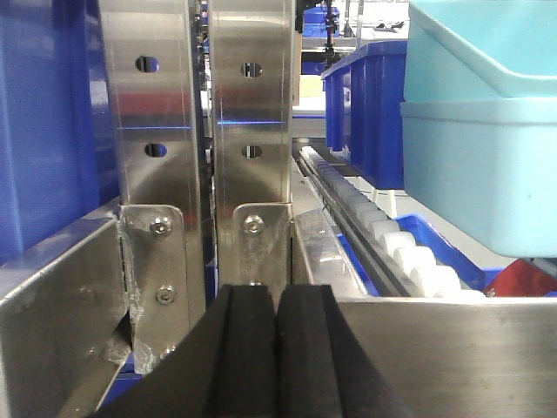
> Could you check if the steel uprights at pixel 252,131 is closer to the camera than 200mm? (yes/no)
No
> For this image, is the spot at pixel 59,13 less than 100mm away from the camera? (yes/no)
No
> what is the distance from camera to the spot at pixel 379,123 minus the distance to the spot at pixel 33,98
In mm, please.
258mm
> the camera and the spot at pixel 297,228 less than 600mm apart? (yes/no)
Yes
